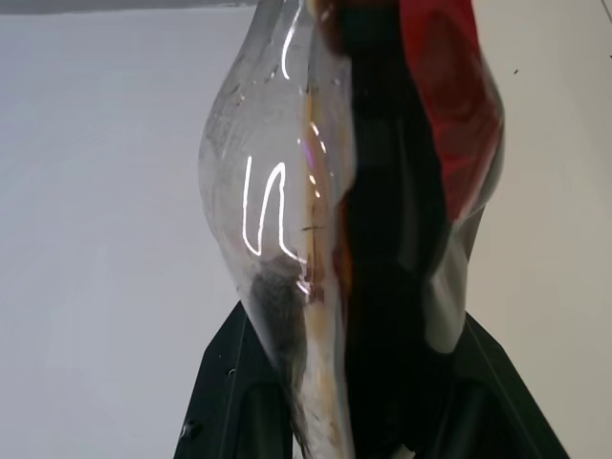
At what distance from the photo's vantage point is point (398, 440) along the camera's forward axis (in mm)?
64

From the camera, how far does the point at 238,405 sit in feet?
0.191

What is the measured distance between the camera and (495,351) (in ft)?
0.236

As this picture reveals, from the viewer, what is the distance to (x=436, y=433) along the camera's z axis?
0.064 meters

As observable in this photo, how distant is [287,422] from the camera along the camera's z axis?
62mm

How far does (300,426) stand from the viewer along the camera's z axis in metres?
0.063
